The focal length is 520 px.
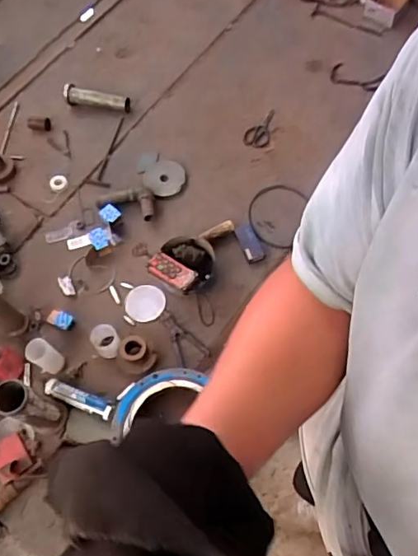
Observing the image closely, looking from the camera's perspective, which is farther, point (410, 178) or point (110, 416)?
point (110, 416)

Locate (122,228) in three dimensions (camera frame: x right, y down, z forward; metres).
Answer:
(-0.337, -0.191, 2.064)

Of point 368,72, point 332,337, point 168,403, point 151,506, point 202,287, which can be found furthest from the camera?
point 368,72

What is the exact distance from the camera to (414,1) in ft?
7.870

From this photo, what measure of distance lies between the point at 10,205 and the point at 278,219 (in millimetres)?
1131

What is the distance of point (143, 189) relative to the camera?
2209mm

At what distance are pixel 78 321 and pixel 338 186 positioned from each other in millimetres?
1580

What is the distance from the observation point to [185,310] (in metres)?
1.846

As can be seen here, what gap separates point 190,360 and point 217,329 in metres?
0.141

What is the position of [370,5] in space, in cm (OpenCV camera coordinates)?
(75.0, -126.3, 243.0)

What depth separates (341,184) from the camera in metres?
0.405

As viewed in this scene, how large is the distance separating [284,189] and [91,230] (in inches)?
31.20

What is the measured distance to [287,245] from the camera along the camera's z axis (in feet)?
6.420

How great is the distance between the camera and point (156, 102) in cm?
248.7

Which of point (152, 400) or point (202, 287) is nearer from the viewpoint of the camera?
point (152, 400)

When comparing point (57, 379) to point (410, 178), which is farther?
point (57, 379)

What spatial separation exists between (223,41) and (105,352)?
5.903ft

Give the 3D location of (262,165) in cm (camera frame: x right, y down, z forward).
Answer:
(22.5, -47.2, 219.5)

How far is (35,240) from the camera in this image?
2.138 meters

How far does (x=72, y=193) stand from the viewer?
225.4 cm

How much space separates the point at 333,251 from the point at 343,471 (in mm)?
231

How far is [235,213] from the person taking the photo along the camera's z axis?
79.94 inches

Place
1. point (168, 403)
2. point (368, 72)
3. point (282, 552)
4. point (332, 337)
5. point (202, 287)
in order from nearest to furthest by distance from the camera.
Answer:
point (332, 337)
point (282, 552)
point (168, 403)
point (202, 287)
point (368, 72)
